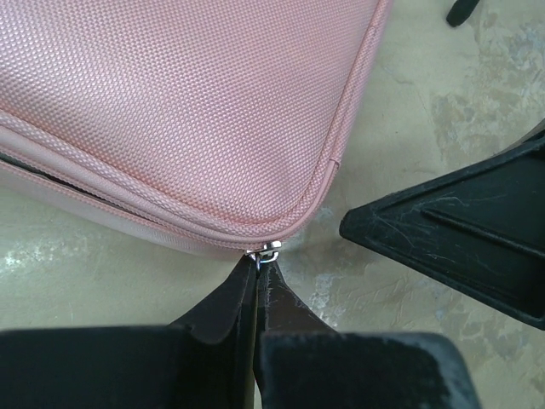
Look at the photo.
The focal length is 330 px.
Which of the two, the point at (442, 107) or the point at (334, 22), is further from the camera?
the point at (442, 107)
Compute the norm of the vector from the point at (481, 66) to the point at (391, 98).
0.119 m
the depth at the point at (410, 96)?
0.283 m
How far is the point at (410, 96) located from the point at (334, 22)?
0.161 m
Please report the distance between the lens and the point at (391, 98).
0.276 m
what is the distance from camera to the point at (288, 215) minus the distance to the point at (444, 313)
-0.124 m
